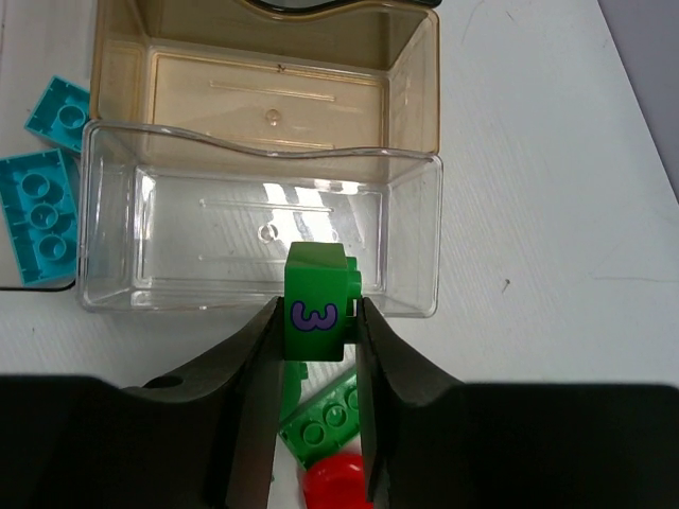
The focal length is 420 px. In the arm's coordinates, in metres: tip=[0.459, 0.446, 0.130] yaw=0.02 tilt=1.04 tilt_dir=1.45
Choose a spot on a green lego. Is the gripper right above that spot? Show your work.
Green lego: at (321, 426)
Going straight down, the gripper lands at: (322, 307)
Error right in the image ~ 0.021 m
Error up in the image ~ -0.066 m
Image right, in the arm's axes = (cos(yaw), sin(yaw)) = (cos(0.02), sin(0.02)) = (1.000, 0.020)
Image up, in the arm's axes = (-sin(yaw), cos(yaw)) = (-0.020, 1.000)
Move = error right * image right + error up * image up = 0.021 * (1.000, 0.020) + (-0.066) * (-0.020, 1.000) = (0.022, -0.066) m
Goal = tip + move = (0.459, 0.446) + (0.022, -0.066) = (0.481, 0.380) m
Length of the move = sqrt(0.022**2 + (-0.066)**2) = 0.070 m
Lined up (within 0.02 m)? 0.070 >= 0.02, so no
